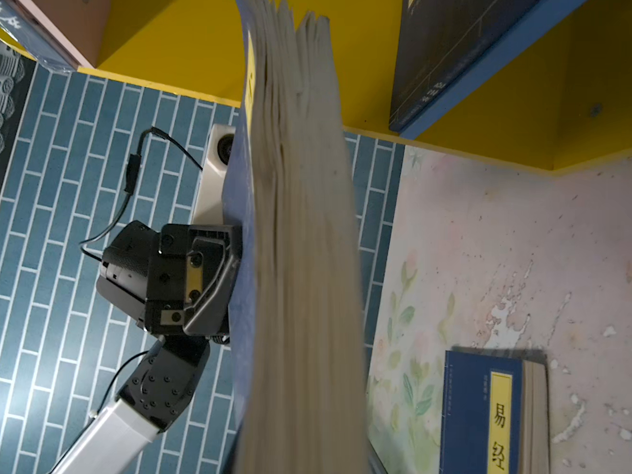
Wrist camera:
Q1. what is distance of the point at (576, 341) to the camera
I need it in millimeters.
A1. 262 millimeters

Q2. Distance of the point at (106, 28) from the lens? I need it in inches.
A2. 9.7 inches

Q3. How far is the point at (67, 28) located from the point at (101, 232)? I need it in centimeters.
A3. 53.5 centimeters

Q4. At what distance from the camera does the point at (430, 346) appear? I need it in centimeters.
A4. 45.2 centimeters

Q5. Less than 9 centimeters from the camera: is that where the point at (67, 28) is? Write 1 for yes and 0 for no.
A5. 0

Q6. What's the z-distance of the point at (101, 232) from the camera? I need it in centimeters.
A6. 63.9 centimeters

